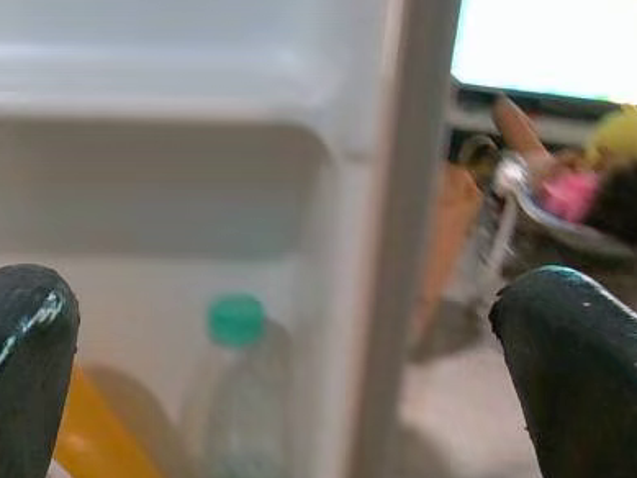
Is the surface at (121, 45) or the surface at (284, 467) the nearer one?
The surface at (121, 45).
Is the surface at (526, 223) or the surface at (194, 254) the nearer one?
The surface at (194, 254).
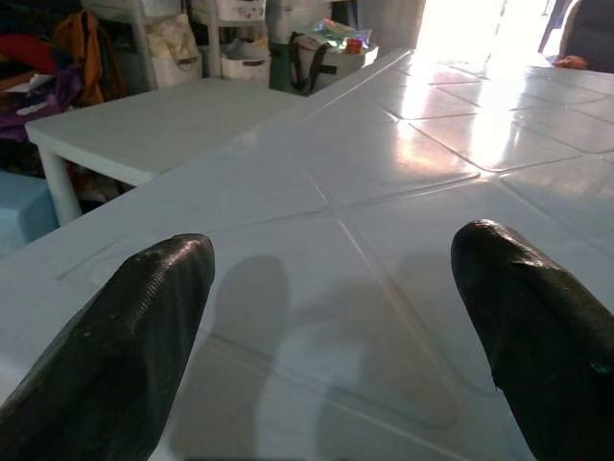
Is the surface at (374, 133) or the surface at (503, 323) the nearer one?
The surface at (503, 323).
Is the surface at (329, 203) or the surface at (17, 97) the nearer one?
The surface at (329, 203).
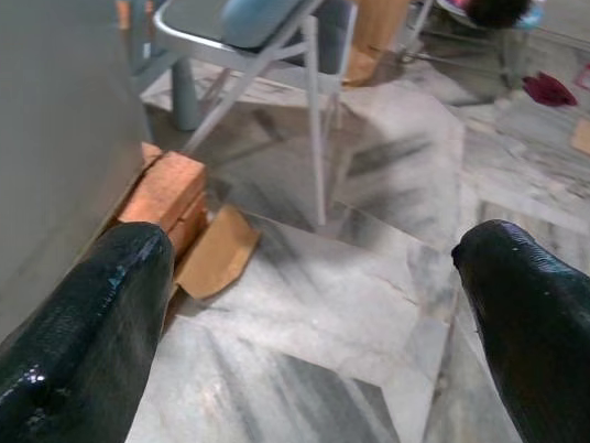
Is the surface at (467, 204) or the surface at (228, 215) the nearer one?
The surface at (228, 215).
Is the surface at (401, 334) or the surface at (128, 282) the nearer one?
The surface at (128, 282).
